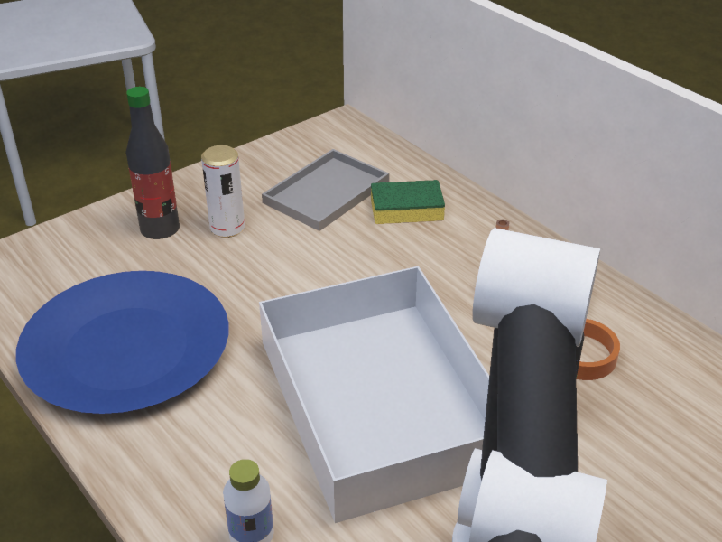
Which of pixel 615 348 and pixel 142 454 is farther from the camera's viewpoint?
pixel 615 348

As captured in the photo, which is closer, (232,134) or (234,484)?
(234,484)

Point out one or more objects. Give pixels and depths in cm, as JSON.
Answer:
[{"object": "sponge", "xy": [407, 201], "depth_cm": 145.4}, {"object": "plate", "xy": [122, 341], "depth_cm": 125.1}]

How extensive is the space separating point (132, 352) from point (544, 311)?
27.28 inches

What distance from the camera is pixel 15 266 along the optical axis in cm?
138.1

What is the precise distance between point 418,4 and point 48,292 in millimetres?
707

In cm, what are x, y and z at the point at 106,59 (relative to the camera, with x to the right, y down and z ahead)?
(-64.1, -53.2, 239.8)

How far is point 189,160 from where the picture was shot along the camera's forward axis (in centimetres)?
285.4

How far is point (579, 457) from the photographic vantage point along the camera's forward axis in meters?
1.10

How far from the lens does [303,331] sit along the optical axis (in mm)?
1264

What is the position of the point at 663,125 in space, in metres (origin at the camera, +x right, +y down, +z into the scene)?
(0.383, -0.184, 1.205)

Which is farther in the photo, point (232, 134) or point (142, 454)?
point (232, 134)

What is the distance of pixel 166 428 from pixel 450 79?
2.338 feet

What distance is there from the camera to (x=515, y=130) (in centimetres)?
142.6

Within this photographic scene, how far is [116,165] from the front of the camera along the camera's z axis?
283.1 centimetres

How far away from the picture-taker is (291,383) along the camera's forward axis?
1110mm

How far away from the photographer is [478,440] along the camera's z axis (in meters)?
1.03

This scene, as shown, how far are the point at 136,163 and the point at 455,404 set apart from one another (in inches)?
22.31
